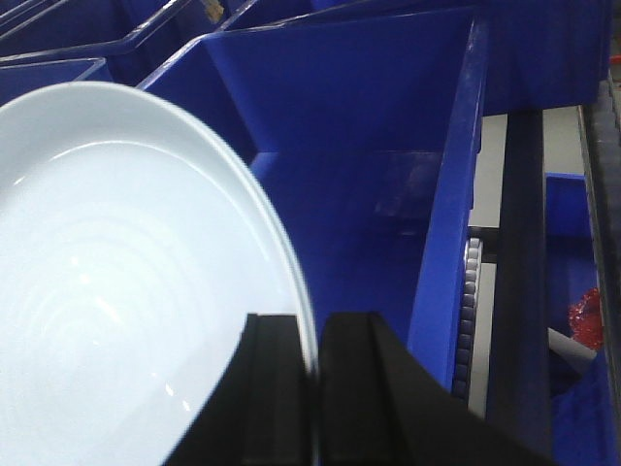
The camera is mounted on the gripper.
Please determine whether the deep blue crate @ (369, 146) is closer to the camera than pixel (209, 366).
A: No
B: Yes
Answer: A
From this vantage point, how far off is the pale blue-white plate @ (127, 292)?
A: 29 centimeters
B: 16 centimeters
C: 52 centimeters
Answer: B
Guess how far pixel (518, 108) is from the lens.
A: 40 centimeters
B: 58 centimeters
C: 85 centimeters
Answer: B
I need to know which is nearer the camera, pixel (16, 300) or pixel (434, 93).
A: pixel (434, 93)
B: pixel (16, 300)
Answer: B
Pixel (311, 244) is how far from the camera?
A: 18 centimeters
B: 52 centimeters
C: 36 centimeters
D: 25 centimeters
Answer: B
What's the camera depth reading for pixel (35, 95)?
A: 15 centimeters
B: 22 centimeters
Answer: A
